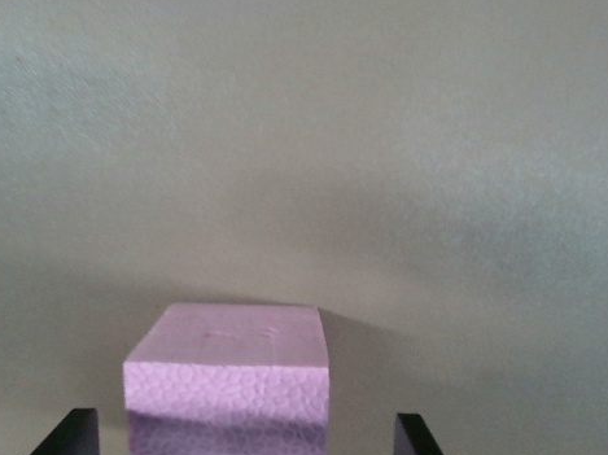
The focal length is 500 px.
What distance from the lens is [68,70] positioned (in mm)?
188

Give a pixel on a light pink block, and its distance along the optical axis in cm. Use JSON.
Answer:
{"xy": [226, 421], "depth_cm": 14.3}

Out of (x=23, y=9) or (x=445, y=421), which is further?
(x=445, y=421)

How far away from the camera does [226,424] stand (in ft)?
0.471

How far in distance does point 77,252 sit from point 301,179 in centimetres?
9.5

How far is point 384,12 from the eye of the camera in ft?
0.626

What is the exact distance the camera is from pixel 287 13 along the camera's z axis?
189mm

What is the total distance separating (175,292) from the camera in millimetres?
201

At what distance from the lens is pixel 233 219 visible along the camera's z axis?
0.651ft

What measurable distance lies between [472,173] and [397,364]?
83 millimetres

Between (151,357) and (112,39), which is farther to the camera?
(112,39)

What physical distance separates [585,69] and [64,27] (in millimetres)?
197

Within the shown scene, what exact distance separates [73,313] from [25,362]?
0.101ft

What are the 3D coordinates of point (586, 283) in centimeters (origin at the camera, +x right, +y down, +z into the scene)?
(11.5, 2.3, 20.8)

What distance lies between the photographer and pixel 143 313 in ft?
0.662

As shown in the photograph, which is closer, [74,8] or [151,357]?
[151,357]

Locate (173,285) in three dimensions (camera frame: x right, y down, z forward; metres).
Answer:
(-0.053, 0.024, 0.201)

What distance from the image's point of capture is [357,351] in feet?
0.682
